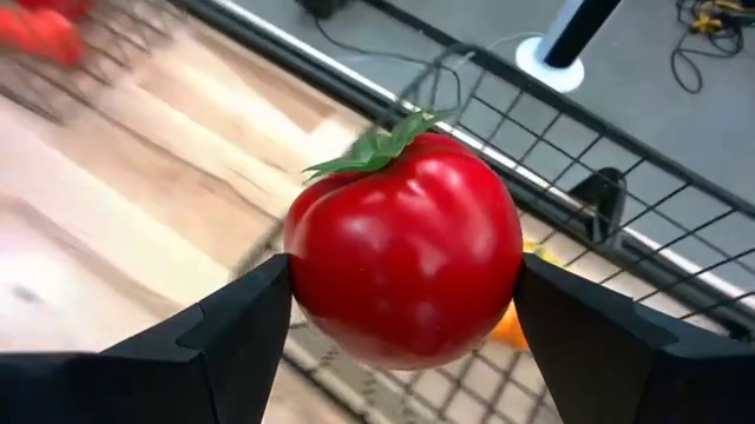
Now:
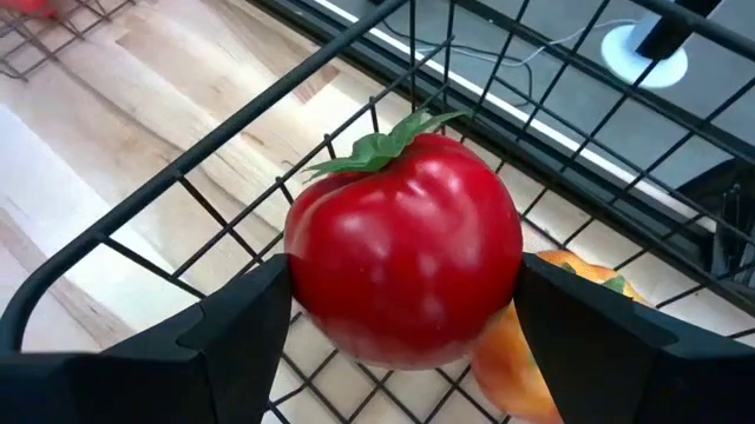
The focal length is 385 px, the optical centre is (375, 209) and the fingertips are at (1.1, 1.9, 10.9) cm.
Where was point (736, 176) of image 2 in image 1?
[605, 180]
